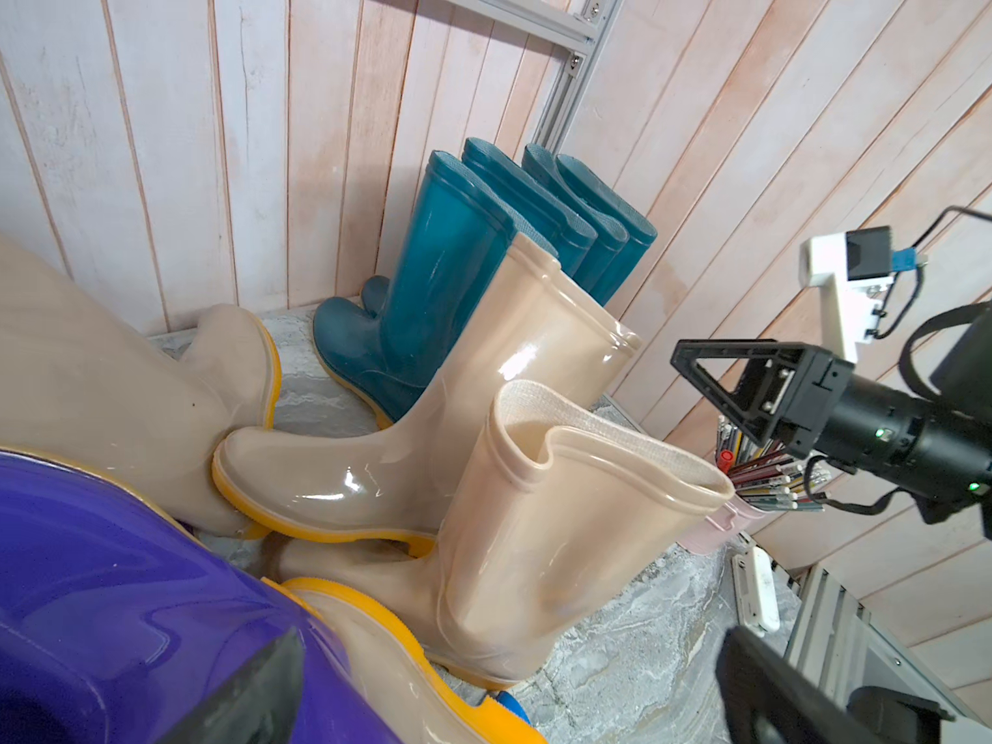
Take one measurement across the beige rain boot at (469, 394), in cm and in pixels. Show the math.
Actual size: about 26.6 cm
Endpoints: (276, 530), (598, 305)
Apparent size = sqrt((598 - 276)^2 + (530 - 305)^2) = 393 px
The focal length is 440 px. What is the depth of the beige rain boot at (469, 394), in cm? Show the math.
Distance from the camera = focal length * actual size / apparent size = 440 * 26.6 / 393 = 29.8 cm
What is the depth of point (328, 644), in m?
0.230
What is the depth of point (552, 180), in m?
0.471
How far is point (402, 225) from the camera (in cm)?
65.0
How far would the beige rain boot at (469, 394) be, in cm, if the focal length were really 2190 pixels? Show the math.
Distance from the camera = focal length * actual size / apparent size = 2190 * 26.6 / 393 = 148.2 cm
